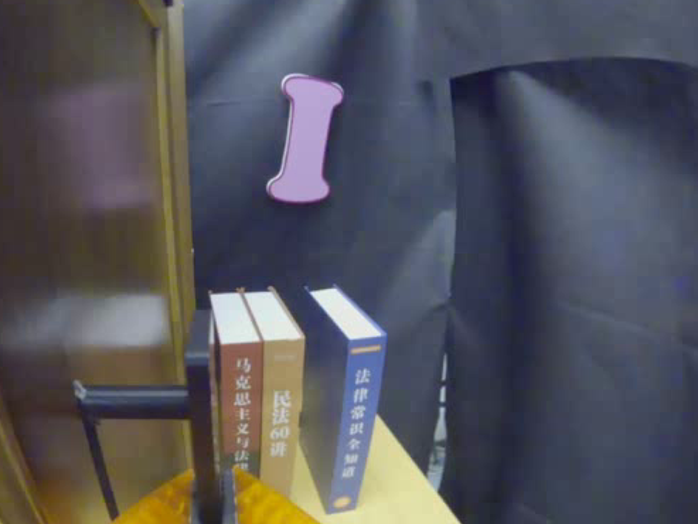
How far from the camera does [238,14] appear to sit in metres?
0.78

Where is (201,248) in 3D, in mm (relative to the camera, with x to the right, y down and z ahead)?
(-291, -33, 864)

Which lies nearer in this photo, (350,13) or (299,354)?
(299,354)

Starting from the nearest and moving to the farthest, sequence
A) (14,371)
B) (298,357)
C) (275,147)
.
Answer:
(14,371) → (298,357) → (275,147)

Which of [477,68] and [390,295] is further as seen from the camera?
[390,295]

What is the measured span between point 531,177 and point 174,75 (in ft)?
1.98

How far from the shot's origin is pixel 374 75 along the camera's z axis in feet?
3.10

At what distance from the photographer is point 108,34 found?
0.16m

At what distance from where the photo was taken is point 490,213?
0.87 meters

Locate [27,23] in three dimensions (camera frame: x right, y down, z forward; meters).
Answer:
(-0.078, -0.078, 0.083)

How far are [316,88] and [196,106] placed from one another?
0.26 metres

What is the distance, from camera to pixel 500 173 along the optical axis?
810 millimetres

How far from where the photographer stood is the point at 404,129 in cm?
99.5

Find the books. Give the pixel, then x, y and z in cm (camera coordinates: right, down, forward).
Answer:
(292, 387), at (-5.3, 14.3, 43.8)

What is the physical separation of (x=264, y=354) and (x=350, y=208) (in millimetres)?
622

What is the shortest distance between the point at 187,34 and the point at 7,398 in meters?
0.89

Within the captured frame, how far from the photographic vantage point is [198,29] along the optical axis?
2.465 feet

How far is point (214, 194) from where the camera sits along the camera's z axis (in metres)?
0.85
